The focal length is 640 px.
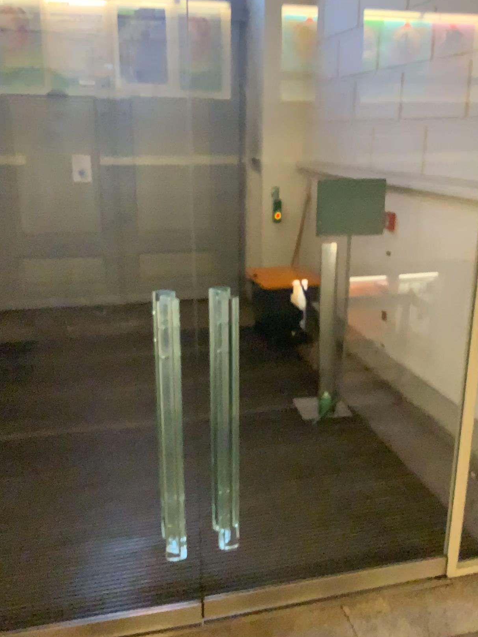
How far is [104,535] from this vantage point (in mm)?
3521

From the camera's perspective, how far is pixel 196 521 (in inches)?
111

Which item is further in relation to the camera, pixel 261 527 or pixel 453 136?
pixel 453 136

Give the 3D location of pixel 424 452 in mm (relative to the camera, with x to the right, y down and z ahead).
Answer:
(1270, 924, 4337)

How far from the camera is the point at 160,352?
2.62 metres

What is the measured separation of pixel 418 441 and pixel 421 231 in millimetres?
1557

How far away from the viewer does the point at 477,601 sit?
300cm

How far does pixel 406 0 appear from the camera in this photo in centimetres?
473

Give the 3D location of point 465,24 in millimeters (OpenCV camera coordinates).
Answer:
(1461, -1900, 4068)

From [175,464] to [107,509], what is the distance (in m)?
1.28

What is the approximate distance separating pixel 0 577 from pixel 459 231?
135 inches

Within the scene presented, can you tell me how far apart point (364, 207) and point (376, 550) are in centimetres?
235

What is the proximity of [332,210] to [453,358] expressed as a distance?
137cm

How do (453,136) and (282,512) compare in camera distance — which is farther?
(453,136)

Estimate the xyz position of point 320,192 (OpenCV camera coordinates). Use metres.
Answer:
(0.60, -0.93, 4.68)

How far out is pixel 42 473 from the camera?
414cm

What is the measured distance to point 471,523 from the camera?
3573mm

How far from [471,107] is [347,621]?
3.13 m

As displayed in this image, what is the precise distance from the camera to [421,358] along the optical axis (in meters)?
4.83

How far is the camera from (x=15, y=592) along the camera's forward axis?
308 centimetres
